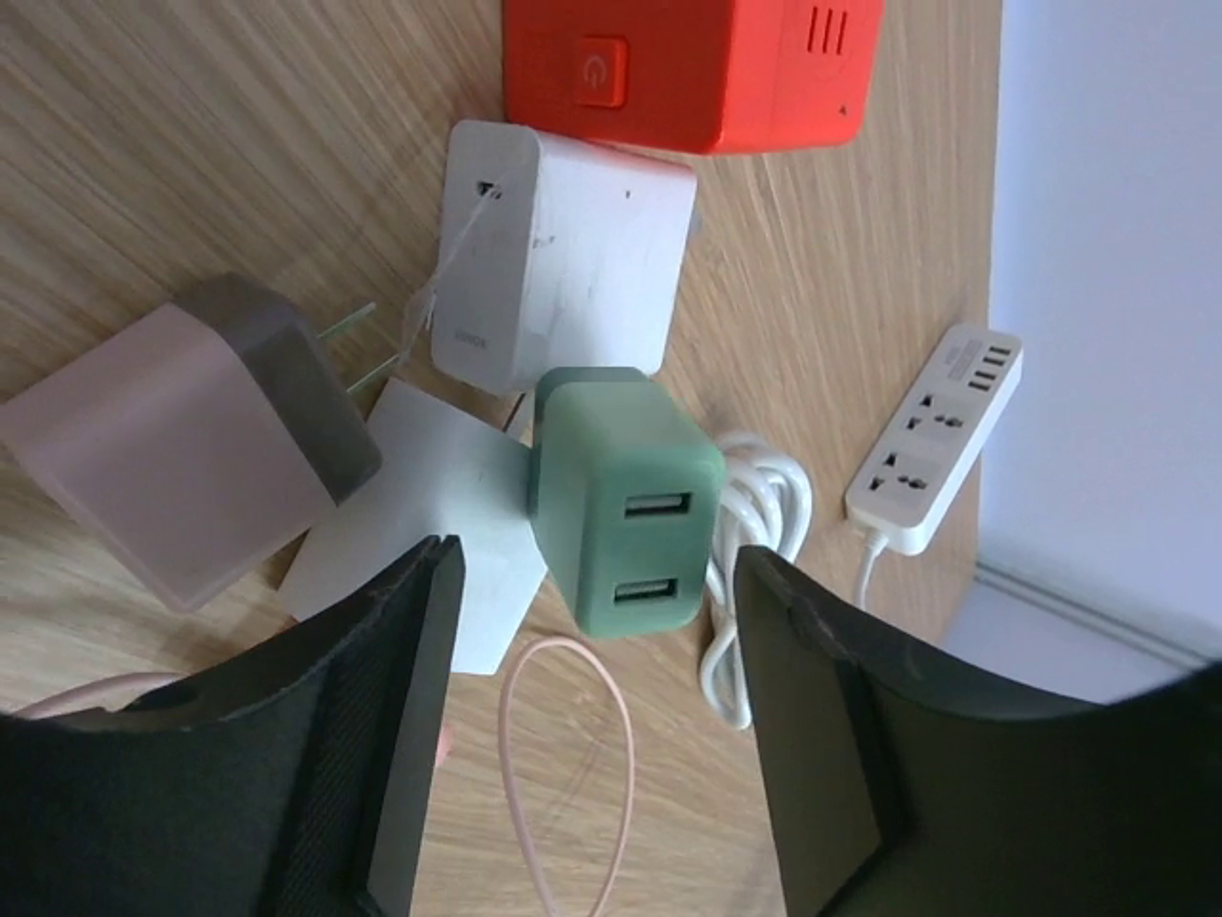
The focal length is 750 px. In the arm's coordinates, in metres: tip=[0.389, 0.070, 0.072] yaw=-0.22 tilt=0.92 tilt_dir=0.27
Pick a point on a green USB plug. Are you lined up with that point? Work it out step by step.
Green USB plug: at (621, 501)
Spot straight below the gripper: (595, 554)
Offset right in the picture ≈ -0.008 m, ignoring height (the point only appears right of the landing spot because of the viewpoint)
Offset up in the picture ≈ 0.021 m
Picture right, in the arm's axes = (cos(yaw), sin(yaw)) = (cos(-0.22), sin(-0.22)) = (0.976, -0.218)
Picture up, in the arm's axes = (-sin(yaw), cos(yaw)) = (0.218, 0.976)
Move = offset right · picture right + offset up · picture up = -0.008 · (0.976, -0.218) + 0.021 · (0.218, 0.976) = (-0.003, 0.022) m
Target = tip + move = (0.389, 0.070) + (-0.003, 0.022) = (0.386, 0.092) m
Distance to move = √((-0.003)² + 0.022²) = 0.022 m
Lined up (within 0.02 m)? 0.022 ≥ 0.02, so no
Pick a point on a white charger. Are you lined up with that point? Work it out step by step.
White charger: at (556, 251)
Spot straight below the gripper: (595, 554)
Offset right in the picture ≈ 0.022 m, ignoring height (the point only appears left of the landing spot because of the viewpoint)
Offset up in the picture ≈ 0.051 m
Picture right, in the arm's axes = (cos(yaw), sin(yaw)) = (cos(-0.22), sin(-0.22)) = (0.976, -0.218)
Picture up, in the arm's axes = (-sin(yaw), cos(yaw)) = (0.218, 0.976)
Move = offset right · picture right + offset up · picture up = 0.022 · (0.976, -0.218) + 0.051 · (0.218, 0.976) = (0.033, 0.045) m
Target = tip + move = (0.389, 0.070) + (0.033, 0.045) = (0.422, 0.115) m
Distance to move = √(0.033² + 0.045²) = 0.056 m
Lined up (within 0.02 m)? 0.056 ≥ 0.02, so no
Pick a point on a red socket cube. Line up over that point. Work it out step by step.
Red socket cube: at (688, 65)
Spot straight below the gripper: (595, 554)
Offset right in the picture ≈ 0.031 m
Offset up in the picture ≈ 0.086 m
Picture right, in the arm's axes = (cos(yaw), sin(yaw)) = (cos(-0.22), sin(-0.22)) = (0.976, -0.218)
Picture up, in the arm's axes = (-sin(yaw), cos(yaw)) = (0.218, 0.976)
Move = offset right · picture right + offset up · picture up = 0.031 · (0.976, -0.218) + 0.086 · (0.218, 0.976) = (0.049, 0.077) m
Target = tip + move = (0.389, 0.070) + (0.049, 0.077) = (0.438, 0.147) m
Distance to move = √(0.049² + 0.077²) = 0.091 m
Lined up before the move (within 0.02 m)? 0.091 ≥ 0.02, so no
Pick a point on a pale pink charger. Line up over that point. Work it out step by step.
Pale pink charger: at (163, 480)
Spot straight below the gripper: (595, 554)
Offset right in the picture ≈ -0.060 m
Offset up in the picture ≈ 0.030 m
Picture right, in the arm's axes = (cos(yaw), sin(yaw)) = (cos(-0.22), sin(-0.22)) = (0.976, -0.218)
Picture up, in the arm's axes = (-sin(yaw), cos(yaw)) = (0.218, 0.976)
Move = offset right · picture right + offset up · picture up = -0.060 · (0.976, -0.218) + 0.030 · (0.218, 0.976) = (-0.052, 0.042) m
Target = tip + move = (0.389, 0.070) + (-0.052, 0.042) = (0.337, 0.112) m
Distance to move = √((-0.052)² + 0.042²) = 0.067 m
Lined up before the move (within 0.02 m)? 0.067 ≥ 0.02, so no
